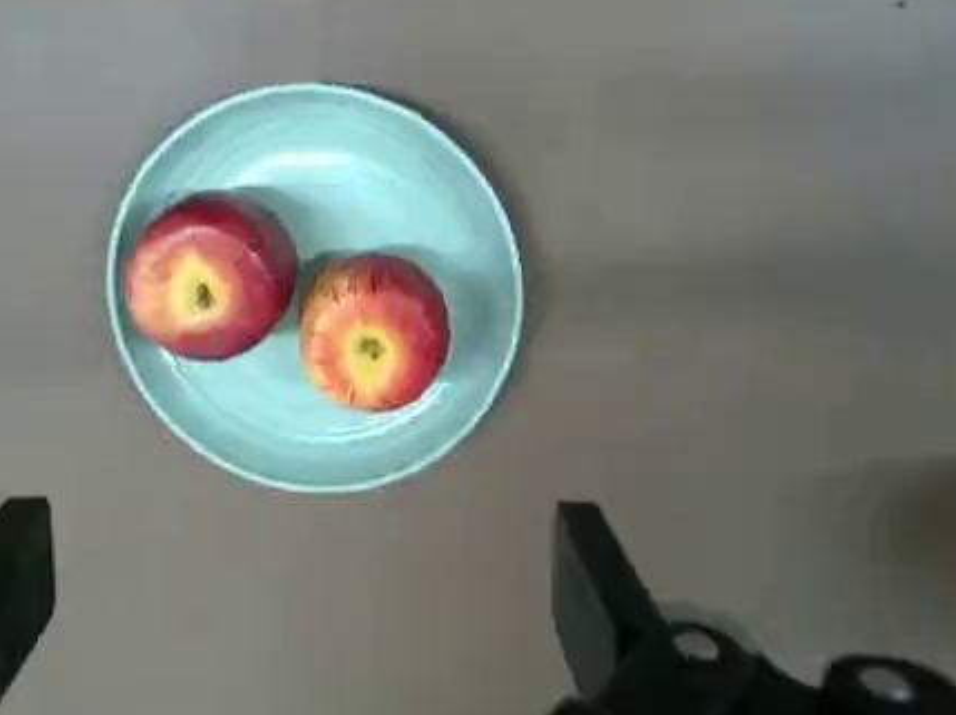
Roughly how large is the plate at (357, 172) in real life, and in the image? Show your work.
Actual span: about 20.3 cm
Opposite edges: (108, 288), (522, 288)
Apparent span = 522 - 108 = 414 px
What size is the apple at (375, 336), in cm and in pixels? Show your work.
Actual span: about 6.8 cm
Opposite edges: (375, 255), (375, 410)
Apparent span = 410 - 255 = 155 px
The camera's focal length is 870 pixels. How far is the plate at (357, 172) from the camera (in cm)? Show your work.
Depth = focal length * actual span / apparent span = 870 * 20.3 / 414 = 42.7 cm
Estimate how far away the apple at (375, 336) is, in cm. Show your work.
Depth = focal length * actual span / apparent span = 870 * 6.8 / 155 = 38.2 cm
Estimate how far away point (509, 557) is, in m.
0.450
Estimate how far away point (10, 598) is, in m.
0.124
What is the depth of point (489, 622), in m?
0.458
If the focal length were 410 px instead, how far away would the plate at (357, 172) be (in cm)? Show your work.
Depth = focal length * actual span / apparent span = 410 * 20.3 / 414 = 20.1 cm
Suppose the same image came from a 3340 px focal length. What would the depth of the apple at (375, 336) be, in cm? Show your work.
Depth = focal length * actual span / apparent span = 3340 * 6.8 / 155 = 146.5 cm
